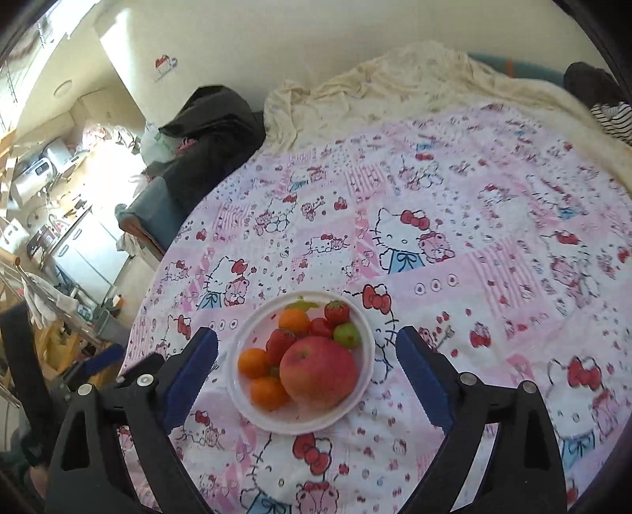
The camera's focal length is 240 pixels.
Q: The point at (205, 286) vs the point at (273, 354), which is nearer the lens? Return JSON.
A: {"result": "point at (273, 354)"}
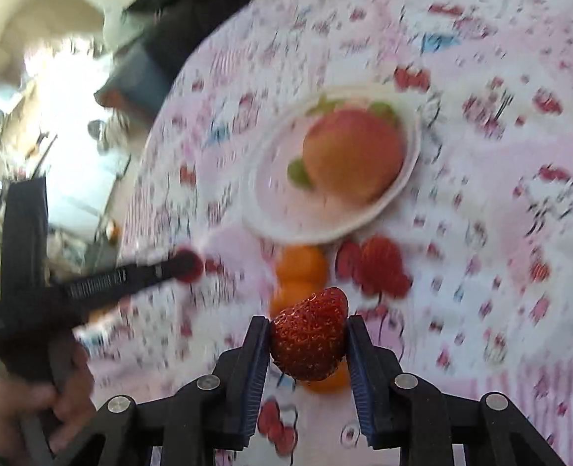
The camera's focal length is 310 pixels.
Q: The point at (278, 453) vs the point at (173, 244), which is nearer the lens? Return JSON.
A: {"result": "point at (278, 453)"}
